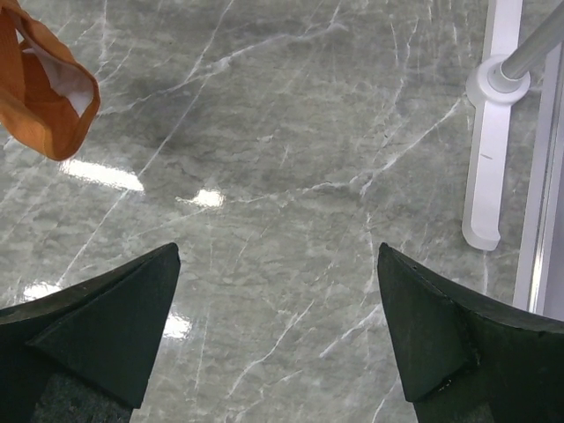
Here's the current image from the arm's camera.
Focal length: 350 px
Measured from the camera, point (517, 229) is 38 cm away.
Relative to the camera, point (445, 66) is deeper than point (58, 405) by 33 cm.
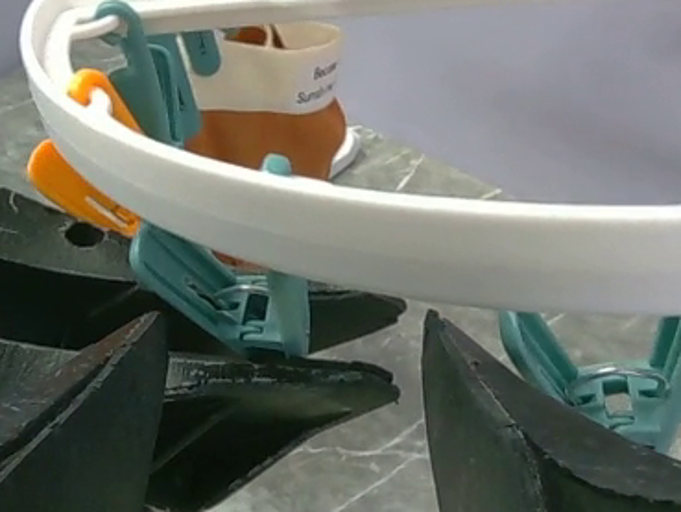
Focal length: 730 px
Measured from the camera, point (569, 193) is 70 cm away.
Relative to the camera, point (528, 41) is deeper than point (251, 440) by 45 cm.
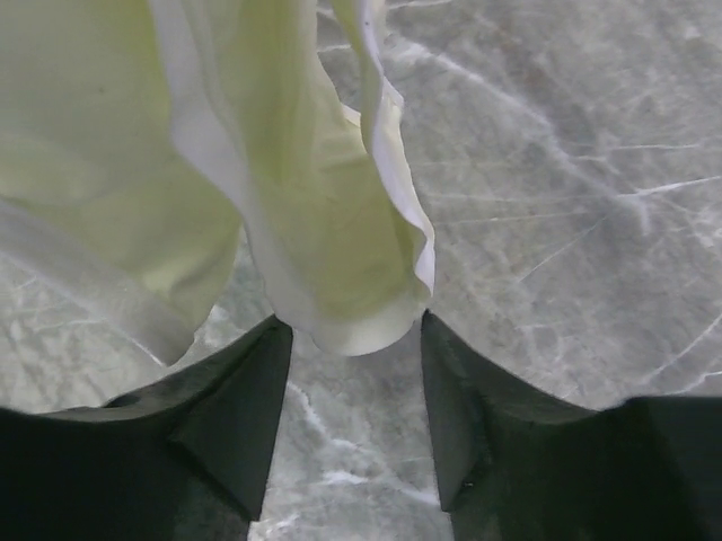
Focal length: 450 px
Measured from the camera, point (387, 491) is 21 cm away.
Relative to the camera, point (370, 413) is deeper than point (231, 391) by 13 cm.
